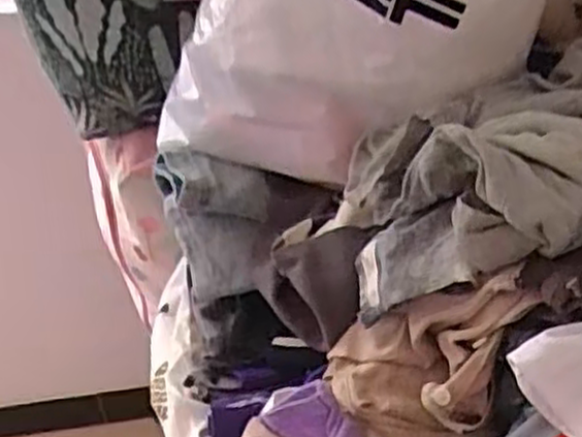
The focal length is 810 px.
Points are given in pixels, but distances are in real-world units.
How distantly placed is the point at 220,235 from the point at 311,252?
11.2 centimetres

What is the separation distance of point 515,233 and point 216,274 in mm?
291

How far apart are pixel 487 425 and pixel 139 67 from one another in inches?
18.92

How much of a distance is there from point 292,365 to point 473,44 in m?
0.272

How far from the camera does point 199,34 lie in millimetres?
654

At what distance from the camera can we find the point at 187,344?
0.691 m

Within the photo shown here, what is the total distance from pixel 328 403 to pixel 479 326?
11.0 cm

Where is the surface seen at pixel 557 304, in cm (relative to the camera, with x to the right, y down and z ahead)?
(15.3, 4.9, 45.0)

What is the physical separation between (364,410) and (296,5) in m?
0.280

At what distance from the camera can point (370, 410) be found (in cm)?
52.9

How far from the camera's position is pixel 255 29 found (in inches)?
23.82

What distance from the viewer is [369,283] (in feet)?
1.821

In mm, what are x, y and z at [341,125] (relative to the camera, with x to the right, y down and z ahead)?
(39, -69, 626)

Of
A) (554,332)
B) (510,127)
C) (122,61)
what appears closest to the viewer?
(554,332)

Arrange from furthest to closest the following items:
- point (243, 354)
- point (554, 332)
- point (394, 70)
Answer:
point (243, 354) → point (394, 70) → point (554, 332)

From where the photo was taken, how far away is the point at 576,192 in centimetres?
45.8

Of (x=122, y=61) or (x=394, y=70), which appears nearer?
(x=394, y=70)

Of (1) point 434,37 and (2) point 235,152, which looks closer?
(1) point 434,37

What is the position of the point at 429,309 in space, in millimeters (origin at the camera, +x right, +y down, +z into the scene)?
(90, 58, 514)

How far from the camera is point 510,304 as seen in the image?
48.8 centimetres

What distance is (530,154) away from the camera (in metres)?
0.473

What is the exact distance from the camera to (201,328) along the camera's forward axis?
0.698m

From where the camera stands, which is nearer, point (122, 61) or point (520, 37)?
point (520, 37)
